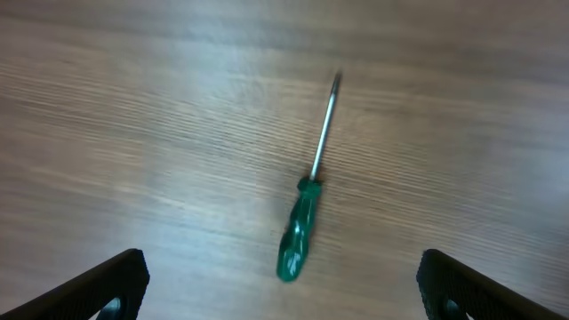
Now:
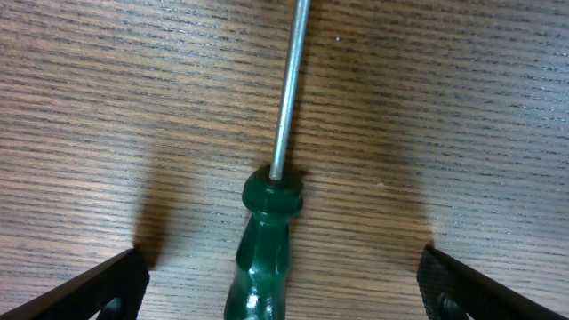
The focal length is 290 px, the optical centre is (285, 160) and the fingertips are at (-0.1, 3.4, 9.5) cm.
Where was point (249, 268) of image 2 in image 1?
[297, 221]
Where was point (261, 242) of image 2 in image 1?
[304, 209]
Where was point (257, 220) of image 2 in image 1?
[302, 197]
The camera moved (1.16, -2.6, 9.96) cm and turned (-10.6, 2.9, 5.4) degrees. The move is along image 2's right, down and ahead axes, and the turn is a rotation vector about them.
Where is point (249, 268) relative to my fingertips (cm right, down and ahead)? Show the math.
Match in image 1: (297, 221)
Lens distortion: small
With the camera's turn undone = (297, 221) rotated by (10.6, -2.9, -5.4) degrees = (285, 166)
Disparity in y = 166 - 268 = -102 px
Pixels from centre = 166 - 160 = 6 px
Depth = (focal length · move down - pixels from centre · move ahead) / disparity = (290 · (-2.6) - 6 · 9.96) / (-102) = (-754 - 59.76) / (-102) = -813.76 / (-102) = 8.0 cm
Right of the camera = (x - centre x) · depth / focal length = (249 - 285) · 8.0 / 290 = -1.0 cm
Down from the camera = (y - centre y) · depth / focal length = (268 - 160) · 8.0 / 290 = 3.0 cm
From the fingertips = (right, down, depth) - fingertips = (-1.0, 3.0, 8.0) - (-0.1, 3.4, 9.5) = (-0.9, -0.4, -1.5) cm
Would closing now pinch that exact spot? maybe
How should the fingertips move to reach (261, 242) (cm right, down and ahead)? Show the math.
Match in image 1: (304, 209)
Lens distortion: small
With the camera's turn undone = (304, 209) rotated by (10.6, -2.9, -5.4) degrees = (291, 154)
Disparity in y = 154 - 242 = -88 px
Pixels from centre = 154 - 160 = -6 px
Depth = (focal length · move down - pixels from centre · move ahead) / disparity = (290 · (-2.6) - (-6) · 9.96) / (-88) = (-754 - (-59.76)) / (-88) = -694.24 / (-88) = 7.9 cm
Right of the camera = (x - centre x) · depth / focal length = (261 - 285) · 7.9 / 290 = -0.7 cm
Down from the camera = (y - centre y) · depth / focal length = (242 - 160) · 7.9 / 290 = 2.2 cm
From the fingertips = (right, down, depth) - fingertips = (-0.7, 2.2, 7.9) - (-0.1, 3.4, 9.5) = (-0.6, -1.2, -1.6) cm
Would closing now pinch that exact spot? maybe
